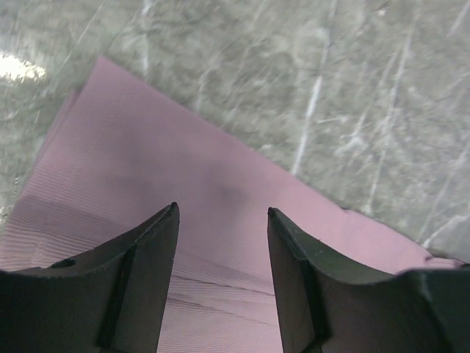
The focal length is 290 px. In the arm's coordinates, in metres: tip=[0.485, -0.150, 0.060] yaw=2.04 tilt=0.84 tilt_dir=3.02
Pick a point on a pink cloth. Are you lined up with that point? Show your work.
Pink cloth: pixel (125, 152)
Going straight down, the gripper lands at: (189, 193)
Error right in the image ≈ -0.038 m
Error up in the image ≈ 0.028 m
Image right, in the arm's axes = (cos(yaw), sin(yaw)) = (cos(2.04), sin(2.04)) = (-0.452, 0.892)
Image up, in the arm's axes = (-sin(yaw), cos(yaw)) = (-0.892, -0.452)
Move = error right × image right + error up × image up = -0.038 × (-0.452, 0.892) + 0.028 × (-0.892, -0.452) = (-0.008, -0.047) m
Goal = tip + move = (0.485, -0.150) + (-0.008, -0.047) = (0.477, -0.197) m
Length of the move = √((-0.008)² + (-0.047)²) = 0.048 m
Lined up (within 0.02 m)? 0.048 ≥ 0.02, so no
